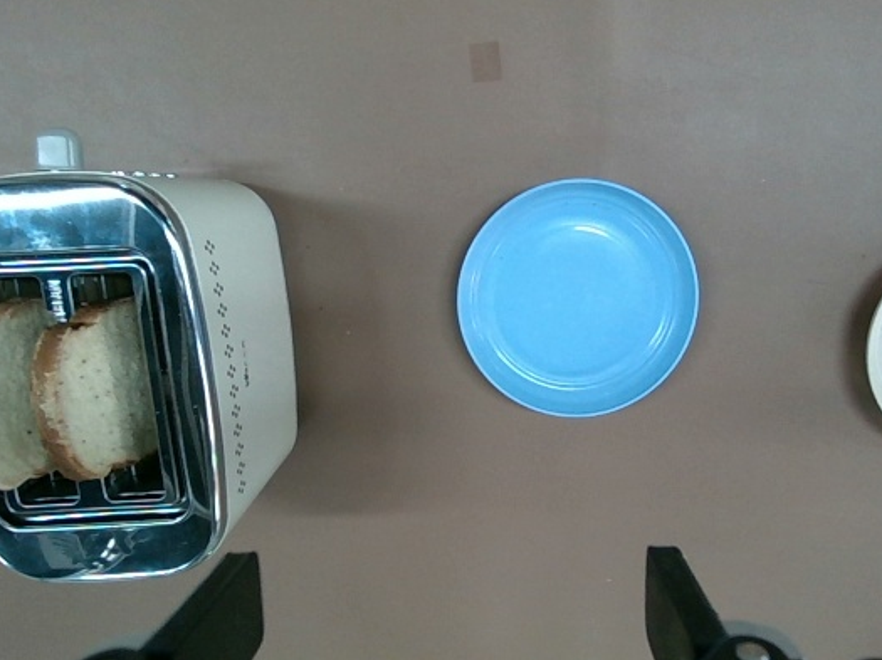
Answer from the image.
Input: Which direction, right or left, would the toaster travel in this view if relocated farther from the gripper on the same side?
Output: Left
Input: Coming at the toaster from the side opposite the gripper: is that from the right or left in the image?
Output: Left
